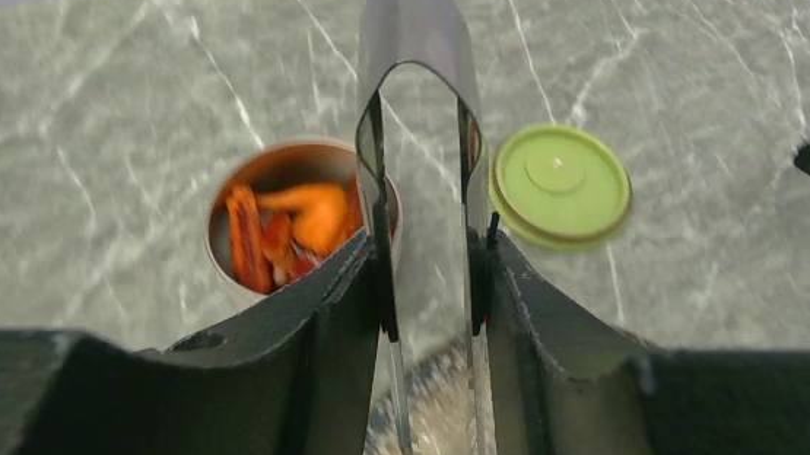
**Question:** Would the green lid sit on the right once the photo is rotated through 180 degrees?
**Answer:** no

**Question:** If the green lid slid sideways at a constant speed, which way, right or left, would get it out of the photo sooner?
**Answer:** right

